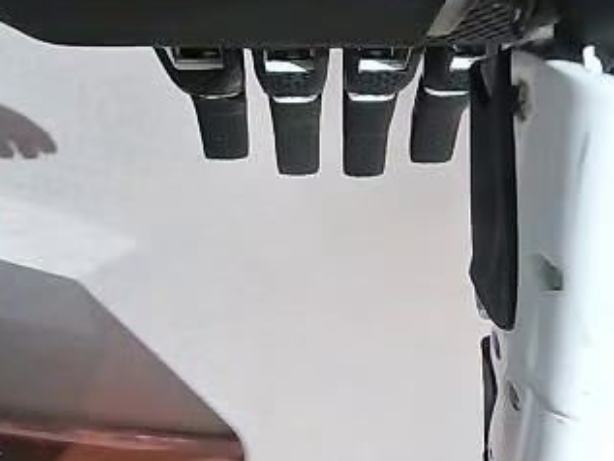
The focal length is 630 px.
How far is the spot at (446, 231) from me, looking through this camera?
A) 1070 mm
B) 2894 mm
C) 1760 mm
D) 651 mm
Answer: A
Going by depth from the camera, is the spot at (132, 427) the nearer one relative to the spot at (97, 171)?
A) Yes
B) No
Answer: A
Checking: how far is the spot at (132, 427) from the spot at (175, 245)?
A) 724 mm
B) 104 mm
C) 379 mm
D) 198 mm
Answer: C
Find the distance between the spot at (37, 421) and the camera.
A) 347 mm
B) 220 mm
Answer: A
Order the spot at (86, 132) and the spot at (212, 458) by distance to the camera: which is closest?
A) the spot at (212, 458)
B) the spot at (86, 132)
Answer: A
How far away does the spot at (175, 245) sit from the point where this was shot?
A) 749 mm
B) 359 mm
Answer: A
